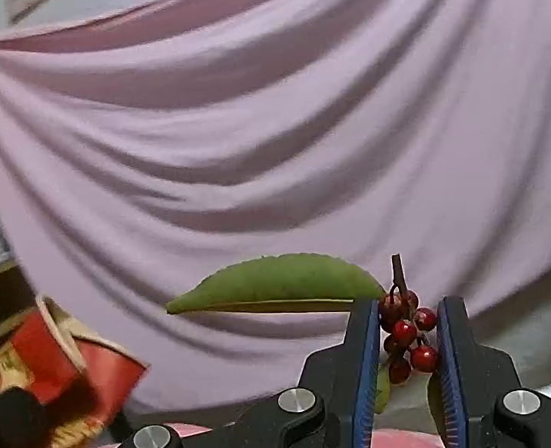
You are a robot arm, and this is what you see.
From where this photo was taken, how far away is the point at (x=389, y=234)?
Around 0.982 meters
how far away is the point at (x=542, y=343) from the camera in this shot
Around 1.021 meters
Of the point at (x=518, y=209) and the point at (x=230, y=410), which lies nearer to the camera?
The point at (x=518, y=209)
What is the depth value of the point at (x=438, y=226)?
Around 0.949 meters
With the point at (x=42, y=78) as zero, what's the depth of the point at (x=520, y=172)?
Around -0.219 meters
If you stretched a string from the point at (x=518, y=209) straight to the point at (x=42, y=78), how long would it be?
Around 1.208 meters
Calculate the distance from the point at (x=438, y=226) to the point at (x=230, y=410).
Around 0.680 meters
